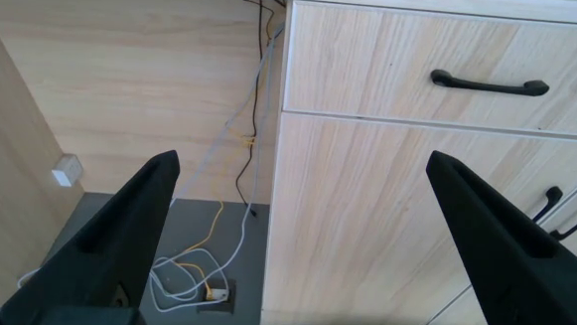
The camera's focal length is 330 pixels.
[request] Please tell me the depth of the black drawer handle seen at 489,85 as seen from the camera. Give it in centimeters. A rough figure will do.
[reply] Somewhere near 35 centimeters.
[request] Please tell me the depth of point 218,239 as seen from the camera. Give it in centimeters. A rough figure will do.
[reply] Somewhere near 116 centimeters.
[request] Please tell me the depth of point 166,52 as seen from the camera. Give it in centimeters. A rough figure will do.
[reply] Somewhere near 88 centimeters.
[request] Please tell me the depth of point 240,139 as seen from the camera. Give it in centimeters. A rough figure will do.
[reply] Somewhere near 106 centimeters.
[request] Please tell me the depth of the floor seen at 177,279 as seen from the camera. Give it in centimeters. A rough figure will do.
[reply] Somewhere near 106 centimeters.
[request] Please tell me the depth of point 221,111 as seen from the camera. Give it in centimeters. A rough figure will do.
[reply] Somewhere near 99 centimeters.
